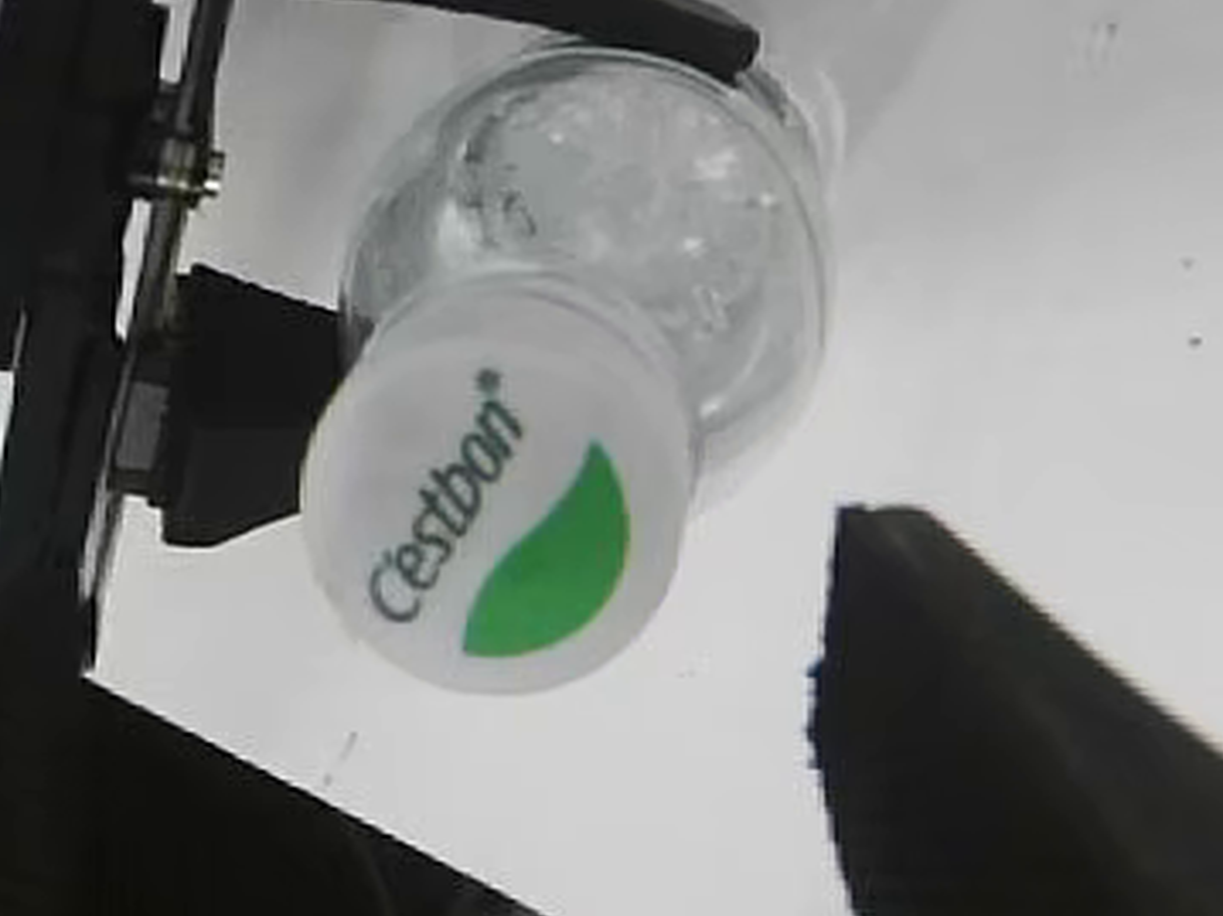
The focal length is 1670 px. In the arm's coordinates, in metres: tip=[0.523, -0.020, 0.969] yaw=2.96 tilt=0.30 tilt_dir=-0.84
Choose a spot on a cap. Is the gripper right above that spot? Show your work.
Cap: pixel (499, 485)
Where the gripper would land: (501, 555)
Offset right in the image ≈ 0.000 m
Offset up in the image ≈ 0.006 m
Image right, in the arm's axes = (cos(yaw), sin(yaw)) = (cos(2.96), sin(2.96)) = (-0.984, 0.181)
Image up, in the arm's axes = (-sin(yaw), cos(yaw)) = (-0.181, -0.984)
Move = offset right × image right + offset up × image up = 0.000 × (-0.984, 0.181) + 0.006 × (-0.181, -0.984) = (-0.001, -0.006) m
New position = tip + move = (0.523, -0.020) + (-0.001, -0.006) = (0.522, -0.026) m
Length of the move = √((-0.001)² + (-0.006)²) = 0.006 m
Lined up (within 0.02 m)? 0.006 < 0.02, so yes
